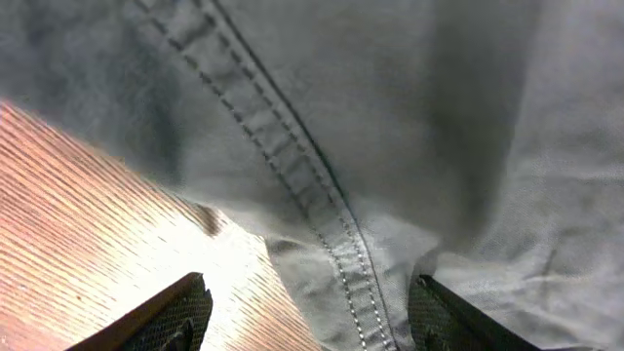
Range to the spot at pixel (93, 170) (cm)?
About 8.9 cm.
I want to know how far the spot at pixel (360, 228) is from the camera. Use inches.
About 3.8 in.
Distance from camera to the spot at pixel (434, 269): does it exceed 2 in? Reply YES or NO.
YES.
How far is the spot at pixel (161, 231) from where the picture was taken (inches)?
About 4.0 in.
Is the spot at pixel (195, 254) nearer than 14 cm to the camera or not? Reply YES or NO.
YES.
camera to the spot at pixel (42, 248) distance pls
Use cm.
About 9.7 cm.
